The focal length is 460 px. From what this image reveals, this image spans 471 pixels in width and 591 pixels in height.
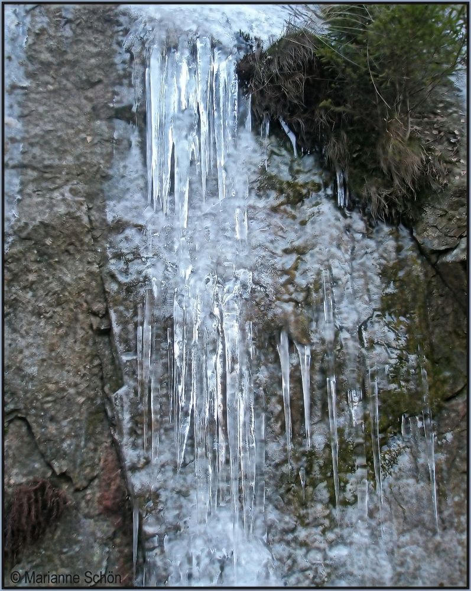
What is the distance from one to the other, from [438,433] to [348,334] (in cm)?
96

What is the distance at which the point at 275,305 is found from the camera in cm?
352

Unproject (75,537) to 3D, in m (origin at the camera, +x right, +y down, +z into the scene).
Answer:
(-1.12, 1.70, 3.24)

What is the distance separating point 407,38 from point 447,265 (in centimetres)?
166

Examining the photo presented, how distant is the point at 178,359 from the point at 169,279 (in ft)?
2.03

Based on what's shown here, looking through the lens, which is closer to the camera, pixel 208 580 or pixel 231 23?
pixel 208 580

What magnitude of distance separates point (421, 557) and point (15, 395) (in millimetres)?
3063

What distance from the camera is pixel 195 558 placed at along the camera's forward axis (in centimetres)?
319

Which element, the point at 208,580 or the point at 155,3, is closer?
the point at 208,580

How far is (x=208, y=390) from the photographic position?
3363 millimetres

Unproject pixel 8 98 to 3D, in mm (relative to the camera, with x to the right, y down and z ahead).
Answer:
(-1770, -1533, 3604)

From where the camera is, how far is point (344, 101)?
363cm

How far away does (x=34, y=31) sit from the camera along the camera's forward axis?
3744 mm

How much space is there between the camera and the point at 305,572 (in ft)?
10.4

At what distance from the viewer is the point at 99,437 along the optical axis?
3.42 m

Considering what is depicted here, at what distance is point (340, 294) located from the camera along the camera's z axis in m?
3.52

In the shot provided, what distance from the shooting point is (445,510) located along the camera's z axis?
3.26 meters

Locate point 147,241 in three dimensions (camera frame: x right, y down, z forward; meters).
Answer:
(-0.69, -0.43, 3.63)

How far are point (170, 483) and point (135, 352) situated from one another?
98 centimetres

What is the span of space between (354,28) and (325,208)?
4.32 ft
